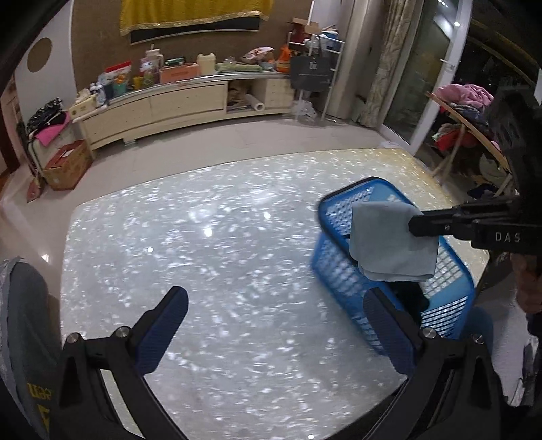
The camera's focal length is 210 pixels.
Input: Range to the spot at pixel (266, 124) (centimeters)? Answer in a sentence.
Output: Looking through the camera, the spot at pixel (266, 124) is about 155.6 cm away.
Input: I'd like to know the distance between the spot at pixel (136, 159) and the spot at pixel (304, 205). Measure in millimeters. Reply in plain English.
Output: Straight-line distance, the spot at pixel (136, 159) to the spot at pixel (304, 205): 1255 mm.
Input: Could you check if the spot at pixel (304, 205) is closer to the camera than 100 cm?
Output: yes
